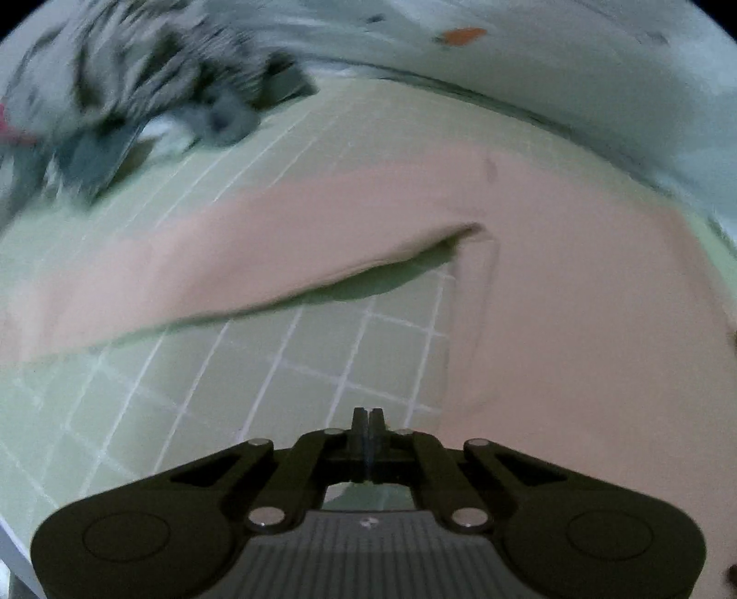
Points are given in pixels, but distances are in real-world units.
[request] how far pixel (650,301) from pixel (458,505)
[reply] 27.6 cm
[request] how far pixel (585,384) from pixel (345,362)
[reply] 14.6 cm
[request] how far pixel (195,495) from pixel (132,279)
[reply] 19.5 cm
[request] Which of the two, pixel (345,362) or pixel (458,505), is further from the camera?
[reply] Pixel (345,362)
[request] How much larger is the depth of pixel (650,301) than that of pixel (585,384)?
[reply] 3.7 cm
